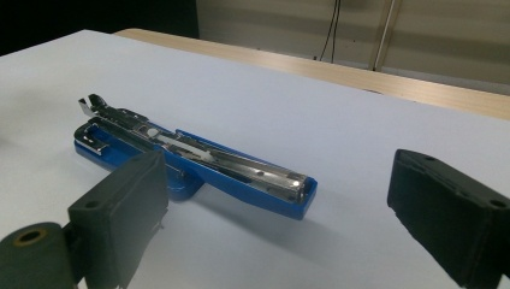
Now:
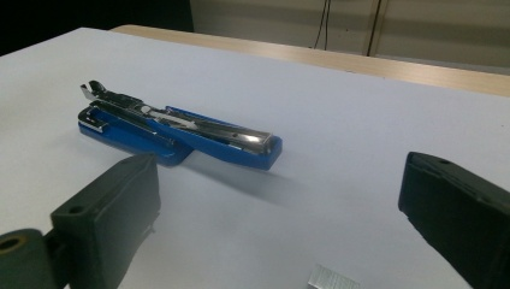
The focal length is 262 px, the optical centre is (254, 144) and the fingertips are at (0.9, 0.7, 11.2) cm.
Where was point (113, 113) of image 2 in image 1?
[115, 134]
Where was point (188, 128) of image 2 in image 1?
[202, 159]
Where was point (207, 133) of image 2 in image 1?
[226, 168]
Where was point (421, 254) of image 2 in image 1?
out of view
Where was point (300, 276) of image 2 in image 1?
out of view
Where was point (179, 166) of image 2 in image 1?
[190, 202]
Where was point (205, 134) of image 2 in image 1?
[223, 169]
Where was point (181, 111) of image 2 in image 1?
[193, 137]
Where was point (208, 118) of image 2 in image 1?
[224, 147]
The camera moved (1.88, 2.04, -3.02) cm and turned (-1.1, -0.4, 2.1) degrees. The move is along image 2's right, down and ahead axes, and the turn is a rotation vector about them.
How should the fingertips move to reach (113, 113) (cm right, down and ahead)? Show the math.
Match in image 1: (115, 134)
Lens distortion: small
Corrected for the turn = (115, 134) rotated by (1.1, 0.4, -2.1) degrees = (117, 134)
Shift in y = 134 - 113 = 21 px
Pixels from centre = 134 - 144 = -10 px
Depth = (focal length * move down - pixels from centre * move ahead) / shift = (262 * 2.04 - (-10) * (-3.02)) / 21 = (534.48 - 30.2) / 21 = 504.28 / 21 = 24.0 cm
Right of the camera = (x - centre x) * depth / focal length = (113 - 254) * 24.0 / 262 = -12.9 cm
Down from the camera = (y - centre y) * depth / focal length = (113 - 144) * 24.0 / 262 = -2.8 cm
Offset = (right, down, depth) - fingertips = (-12.9, -2.8, 24.0) - (0.9, 0.7, 11.2) = (-13.8, -3.5, 12.8) cm
Between the fingers? no
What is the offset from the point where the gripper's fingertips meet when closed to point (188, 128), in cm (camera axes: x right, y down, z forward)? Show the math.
Match in image 1: (202, 159)
Lens distortion: small
Corrected for the turn = (202, 159) rotated by (1.1, 0.4, -2.1) degrees = (204, 156)
Shift in y = 156 - 128 = 28 px
Pixels from centre = 156 - 144 = 12 px
Depth = (focal length * move down - pixels from centre * move ahead) / shift = (262 * 2.04 - 12 * (-3.02)) / 28 = (534.48 - (-36.24)) / 28 = 570.72 / 28 = 20.4 cm
Right of the camera = (x - centre x) * depth / focal length = (188 - 254) * 20.4 / 262 = -5.1 cm
Down from the camera = (y - centre y) * depth / focal length = (128 - 144) * 20.4 / 262 = -1.2 cm
Offset = (right, down, depth) - fingertips = (-5.1, -1.2, 20.4) - (0.9, 0.7, 11.2) = (-6.0, -1.9, 9.2) cm
Between the fingers? no
